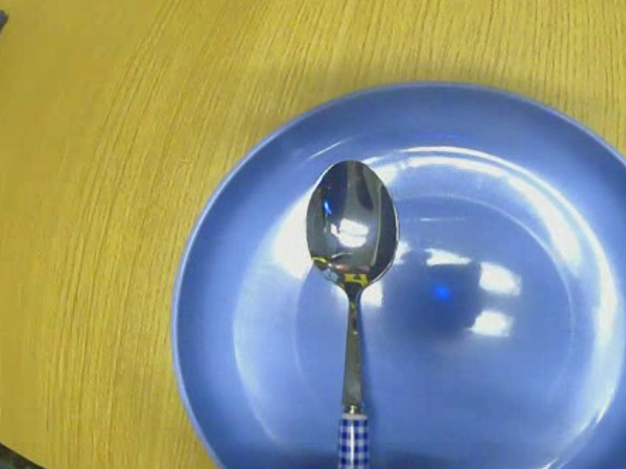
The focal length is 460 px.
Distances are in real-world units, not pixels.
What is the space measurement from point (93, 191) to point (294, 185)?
0.378ft

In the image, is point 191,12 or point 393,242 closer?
point 393,242

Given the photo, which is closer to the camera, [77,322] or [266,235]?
[266,235]

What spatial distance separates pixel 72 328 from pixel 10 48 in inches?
10.06

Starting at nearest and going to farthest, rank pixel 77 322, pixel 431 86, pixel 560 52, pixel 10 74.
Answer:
pixel 431 86 < pixel 560 52 < pixel 77 322 < pixel 10 74

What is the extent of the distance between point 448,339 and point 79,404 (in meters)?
0.19

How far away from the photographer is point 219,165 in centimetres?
21.3

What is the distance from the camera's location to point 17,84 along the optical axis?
0.849ft

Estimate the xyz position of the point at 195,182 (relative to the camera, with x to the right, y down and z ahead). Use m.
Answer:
(-0.055, -0.029, 0.214)

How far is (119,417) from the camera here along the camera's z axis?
0.20 metres

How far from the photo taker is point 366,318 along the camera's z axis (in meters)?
0.18

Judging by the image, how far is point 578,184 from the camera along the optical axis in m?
0.17

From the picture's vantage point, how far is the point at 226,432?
163mm

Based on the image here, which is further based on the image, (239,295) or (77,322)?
(77,322)

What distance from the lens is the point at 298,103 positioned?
0.691 ft

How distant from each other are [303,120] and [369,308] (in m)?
0.09

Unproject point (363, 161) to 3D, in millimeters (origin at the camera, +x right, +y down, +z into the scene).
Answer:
(20, -34, 186)

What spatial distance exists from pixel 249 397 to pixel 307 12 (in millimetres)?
218

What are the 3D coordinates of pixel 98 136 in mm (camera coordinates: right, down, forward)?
(-117, -66, 232)

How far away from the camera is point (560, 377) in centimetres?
16.1

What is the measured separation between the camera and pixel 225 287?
0.595 feet

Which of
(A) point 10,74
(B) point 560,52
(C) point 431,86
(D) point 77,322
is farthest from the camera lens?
(A) point 10,74
